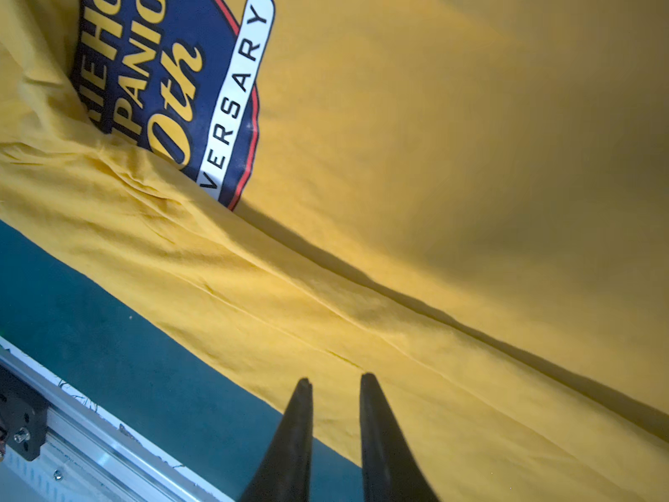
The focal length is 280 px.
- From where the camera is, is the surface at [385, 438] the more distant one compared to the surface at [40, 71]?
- Nope.
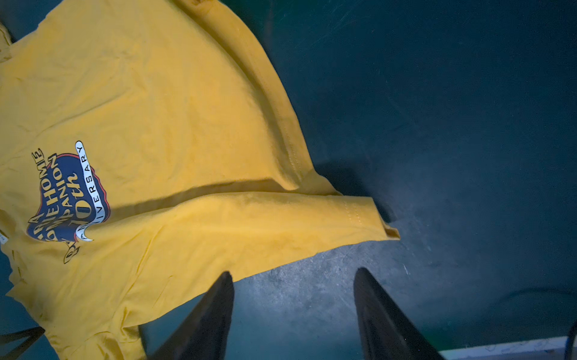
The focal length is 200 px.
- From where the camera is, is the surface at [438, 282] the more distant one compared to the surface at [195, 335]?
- Yep.
